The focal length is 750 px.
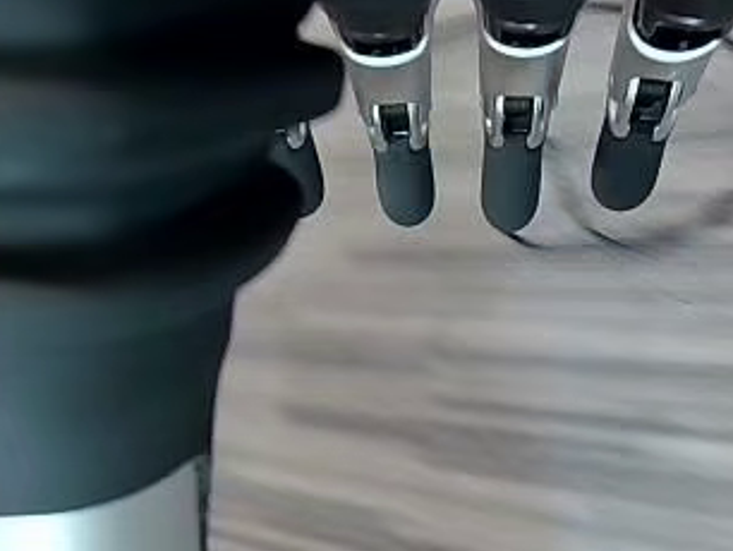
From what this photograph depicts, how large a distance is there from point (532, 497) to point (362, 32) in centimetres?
55.2

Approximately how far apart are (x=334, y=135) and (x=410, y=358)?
0.911 ft

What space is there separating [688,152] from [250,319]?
0.49 metres

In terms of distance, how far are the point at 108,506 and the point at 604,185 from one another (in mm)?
159

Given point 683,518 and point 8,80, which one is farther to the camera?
point 683,518

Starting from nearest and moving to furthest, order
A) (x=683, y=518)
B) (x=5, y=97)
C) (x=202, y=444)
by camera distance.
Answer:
(x=5, y=97) → (x=202, y=444) → (x=683, y=518)

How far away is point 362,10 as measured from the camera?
0.11 metres

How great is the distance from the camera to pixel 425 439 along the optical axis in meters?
0.69

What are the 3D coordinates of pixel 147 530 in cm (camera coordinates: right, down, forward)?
(-2.0, 2.3, 6.7)

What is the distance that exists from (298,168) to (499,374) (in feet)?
1.71

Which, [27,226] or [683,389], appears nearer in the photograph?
[27,226]

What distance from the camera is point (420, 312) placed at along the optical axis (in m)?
0.72

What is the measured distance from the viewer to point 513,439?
0.63m

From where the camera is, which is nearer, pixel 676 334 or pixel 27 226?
pixel 27 226

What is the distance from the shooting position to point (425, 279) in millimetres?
731

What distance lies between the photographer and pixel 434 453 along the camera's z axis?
0.68m

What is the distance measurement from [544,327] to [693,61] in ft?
1.68

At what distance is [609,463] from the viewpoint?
57.9 centimetres

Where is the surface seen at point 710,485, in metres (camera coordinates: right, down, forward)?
(0.262, 0.157, 0.532)

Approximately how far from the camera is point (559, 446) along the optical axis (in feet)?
1.99

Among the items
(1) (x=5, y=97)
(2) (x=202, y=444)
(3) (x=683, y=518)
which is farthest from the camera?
(3) (x=683, y=518)

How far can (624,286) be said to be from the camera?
2.002ft

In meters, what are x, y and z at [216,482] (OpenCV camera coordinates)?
(-0.168, 0.233, 0.833)
